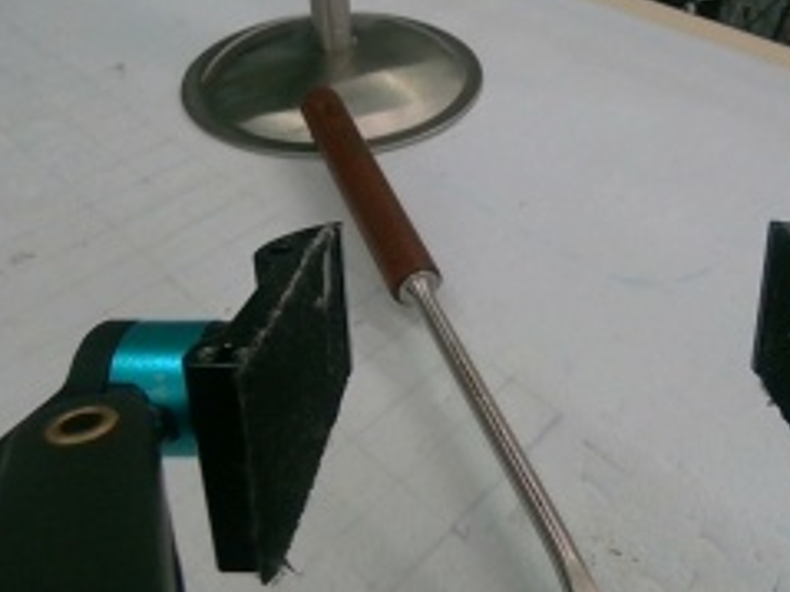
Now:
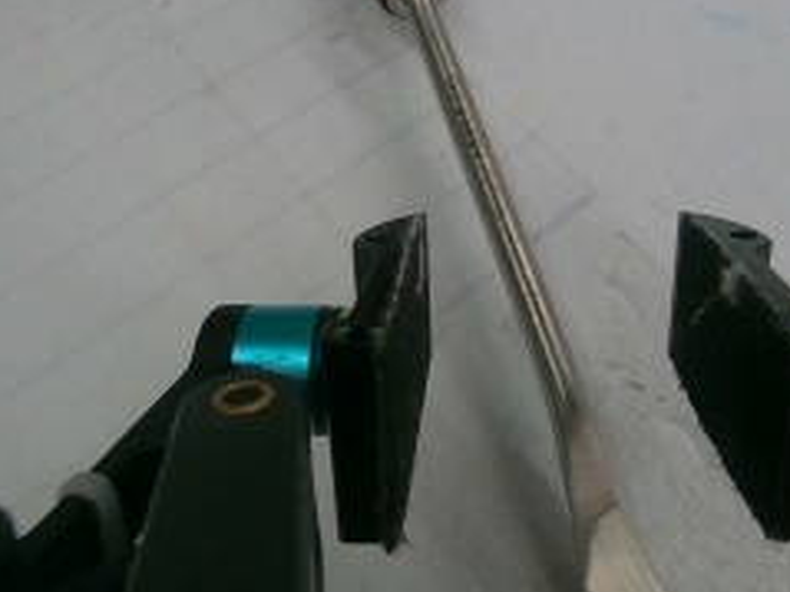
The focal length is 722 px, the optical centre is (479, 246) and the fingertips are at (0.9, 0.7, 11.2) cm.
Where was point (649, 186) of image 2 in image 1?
[600, 406]
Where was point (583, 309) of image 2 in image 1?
[568, 498]
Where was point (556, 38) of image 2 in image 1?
[517, 307]
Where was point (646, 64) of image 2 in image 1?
[583, 319]
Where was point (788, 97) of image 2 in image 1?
[687, 332]
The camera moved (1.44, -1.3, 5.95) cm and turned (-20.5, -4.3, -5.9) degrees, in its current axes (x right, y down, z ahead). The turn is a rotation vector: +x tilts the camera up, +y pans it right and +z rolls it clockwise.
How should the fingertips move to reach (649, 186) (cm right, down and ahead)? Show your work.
Match in image 1: (600, 406)
Lens distortion: small
Without the rotation = (600, 406) rotated by (20.5, 4.3, 5.9) degrees = (651, 160)
Disparity in y = 160 - 186 = -26 px
Pixels from centre = 160 - 246 = -86 px
Depth = (focal length · move down - pixels from centre · move ahead) / disparity = (722 · (-1.3) - (-86) · 5.95) / (-26) = (-938.6 - (-511.7)) / (-26) = -426.9 / (-26) = 16.4 cm
Right of the camera = (x - centre x) · depth / focal length = (649 - 479) · 16.4 / 722 = 3.9 cm
Down from the camera = (y - centre y) · depth / focal length = (186 - 246) · 16.4 / 722 = -1.4 cm
Offset = (right, down, depth) - fingertips = (3.9, -1.4, 16.4) - (0.9, 0.7, 11.2) = (3.0, -2.1, 5.2) cm
Between the fingers? no
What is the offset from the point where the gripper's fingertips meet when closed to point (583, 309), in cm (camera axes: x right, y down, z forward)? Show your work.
Match in image 1: (568, 498)
Lens distortion: small
Without the rotation = (568, 498) rotated by (20.5, 4.3, 5.9) degrees = (605, 242)
Disparity in y = 242 - 309 = -67 px
Pixels from centre = 242 - 246 = -4 px
Depth = (focal length · move down - pixels from centre · move ahead) / disparity = (722 · (-1.3) - (-4) · 5.95) / (-67) = (-938.6 - (-23.8)) / (-67) = -914.8 / (-67) = 13.7 cm
Right of the camera = (x - centre x) · depth / focal length = (583 - 479) · 13.7 / 722 = 2.0 cm
Down from the camera = (y - centre y) · depth / focal length = (309 - 246) · 13.7 / 722 = 1.2 cm
Offset = (right, down, depth) - fingertips = (2.0, 1.2, 13.7) - (0.9, 0.7, 11.2) = (1.1, 0.5, 2.5) cm
Between the fingers? no
